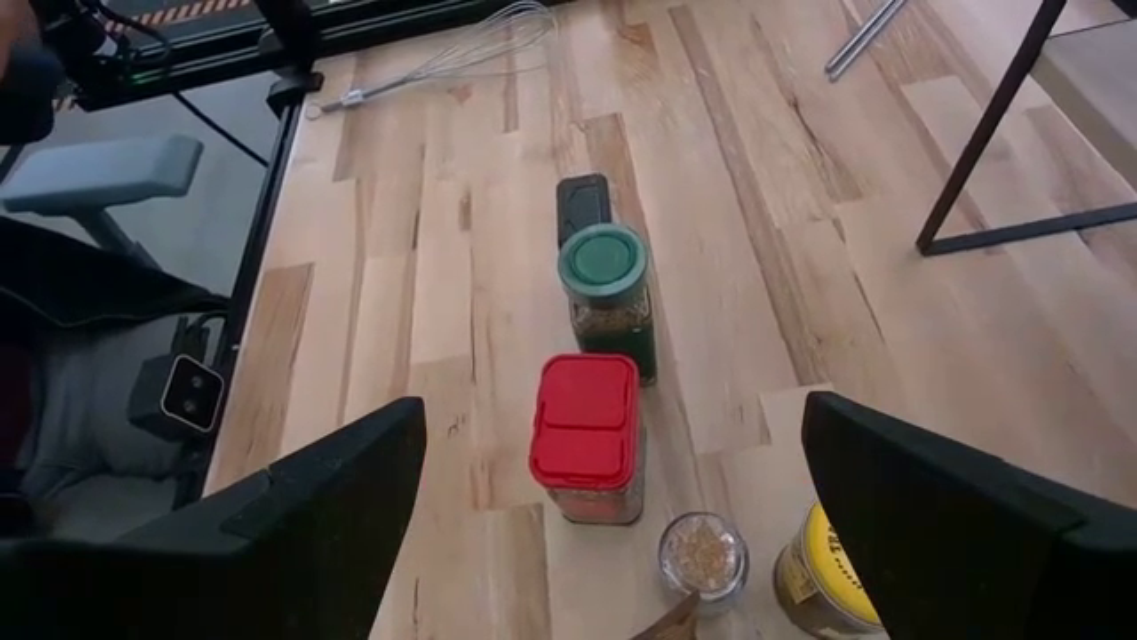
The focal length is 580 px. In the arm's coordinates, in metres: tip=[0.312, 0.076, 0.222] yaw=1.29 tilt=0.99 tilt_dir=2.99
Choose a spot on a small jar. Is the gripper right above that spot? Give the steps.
Small jar: at (704, 553)
Where the gripper would land: (670, 615)
Offset right in the image ≈ 0.019 m
Offset up in the image ≈ 0.015 m
Image right, in the arm's axes = (cos(yaw), sin(yaw)) = (cos(1.29), sin(1.29)) = (0.277, 0.961)
Image up, in the arm's axes = (-sin(yaw), cos(yaw)) = (-0.961, 0.277)
Move = offset right × image right + offset up × image up = 0.019 × (0.277, 0.961) + 0.015 × (-0.961, 0.277) = (-0.009, 0.022) m
Target = tip + move = (0.312, 0.076) + (-0.009, 0.022) = (0.303, 0.098) m
Length of the move = √((-0.009)² + 0.022²) = 0.024 m
Lined up (within 0.02 m)? 0.024 ≥ 0.02, so no
